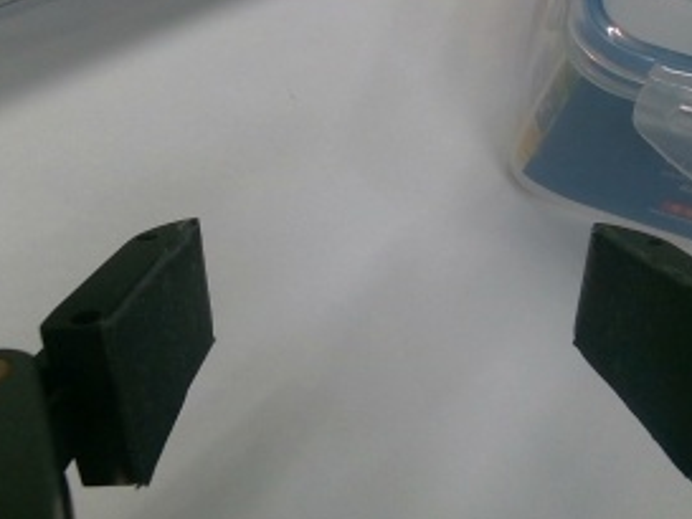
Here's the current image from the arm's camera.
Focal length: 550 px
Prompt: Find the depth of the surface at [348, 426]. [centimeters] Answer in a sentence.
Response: Relative to the camera, the surface at [348, 426] sits at a depth of 14.7 centimeters.

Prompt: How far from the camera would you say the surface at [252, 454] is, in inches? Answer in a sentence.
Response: The surface at [252, 454] appears at a camera distance of 5.5 inches.

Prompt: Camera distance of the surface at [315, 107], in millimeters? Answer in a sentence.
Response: From the viewpoint of this photo, the surface at [315, 107] is 204 millimeters away.

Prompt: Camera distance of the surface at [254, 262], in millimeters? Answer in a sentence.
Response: The camera sees the surface at [254, 262] at a depth of 168 millimeters.

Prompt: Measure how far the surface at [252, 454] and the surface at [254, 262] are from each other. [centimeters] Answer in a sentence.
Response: As the crow flies, the surface at [252, 454] to the surface at [254, 262] is 5.7 centimeters.

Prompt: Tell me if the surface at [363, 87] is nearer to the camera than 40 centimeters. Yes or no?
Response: Yes

